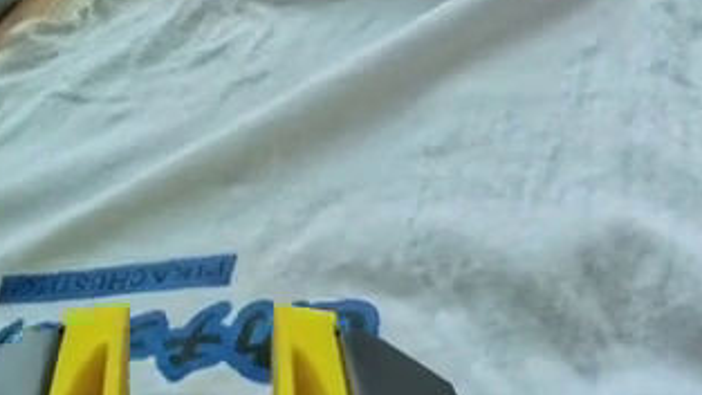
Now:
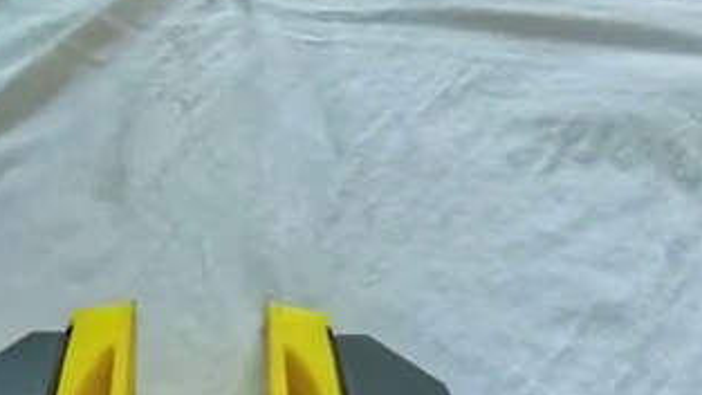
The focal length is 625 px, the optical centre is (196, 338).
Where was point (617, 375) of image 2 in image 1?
[587, 149]
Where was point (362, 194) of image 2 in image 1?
[374, 117]
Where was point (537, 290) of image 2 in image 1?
[515, 127]
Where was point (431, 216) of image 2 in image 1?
[428, 114]
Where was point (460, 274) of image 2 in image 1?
[462, 137]
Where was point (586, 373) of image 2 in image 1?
[567, 155]
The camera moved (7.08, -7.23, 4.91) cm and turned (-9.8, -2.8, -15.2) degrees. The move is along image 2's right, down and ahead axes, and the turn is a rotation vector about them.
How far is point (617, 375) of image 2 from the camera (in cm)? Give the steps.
Match in image 1: (587, 149)
Lens distortion: too large to triangulate
Estimated depth ≈ 14.0 cm
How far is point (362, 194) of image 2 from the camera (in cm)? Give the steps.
Match in image 1: (374, 117)
Lens distortion: too large to triangulate
Estimated depth ≈ 20.3 cm
